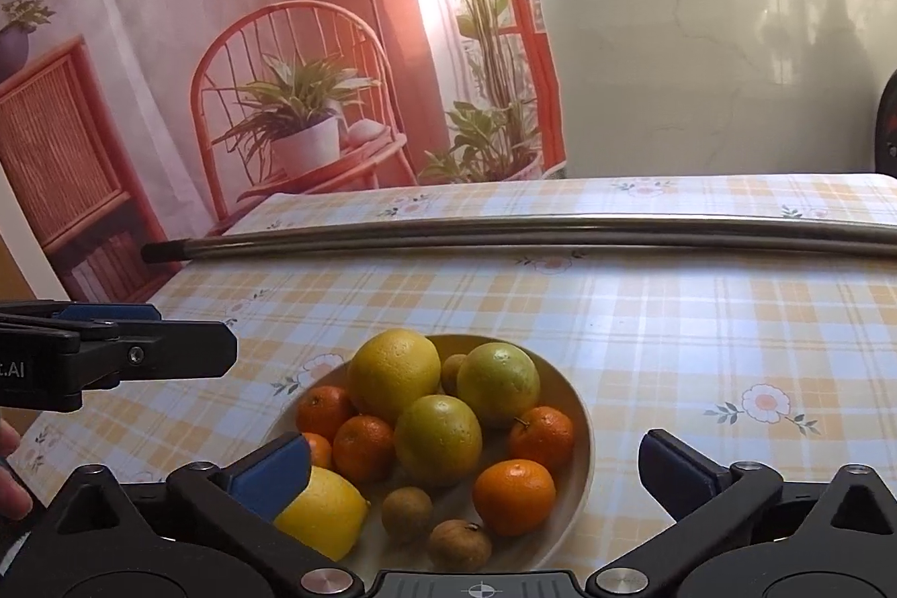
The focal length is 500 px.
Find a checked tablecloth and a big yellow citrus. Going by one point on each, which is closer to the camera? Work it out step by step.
Checked tablecloth: pixel (732, 332), depth ≈ 30.7 cm
Big yellow citrus: pixel (393, 373), depth ≈ 27.5 cm
Depths: 27.5 < 30.7
Closer to the camera: big yellow citrus
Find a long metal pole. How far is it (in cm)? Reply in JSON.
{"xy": [532, 237], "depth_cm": 43.1}
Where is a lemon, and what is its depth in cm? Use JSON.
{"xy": [325, 511], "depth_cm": 21.7}
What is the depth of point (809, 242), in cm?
34.1
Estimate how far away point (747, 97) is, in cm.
117.4
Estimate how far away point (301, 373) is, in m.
0.372
